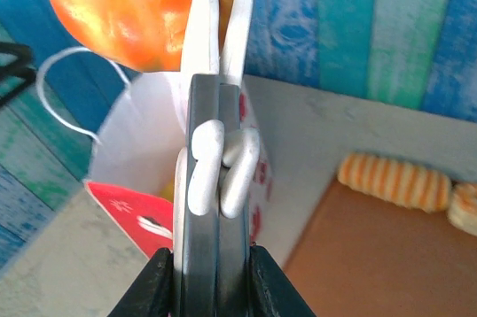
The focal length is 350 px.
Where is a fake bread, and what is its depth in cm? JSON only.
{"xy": [406, 184], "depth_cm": 47.7}
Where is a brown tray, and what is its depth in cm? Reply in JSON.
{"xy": [396, 281], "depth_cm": 44.0}
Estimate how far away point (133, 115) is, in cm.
43.7
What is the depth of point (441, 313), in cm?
40.5
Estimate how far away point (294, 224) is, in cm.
53.0
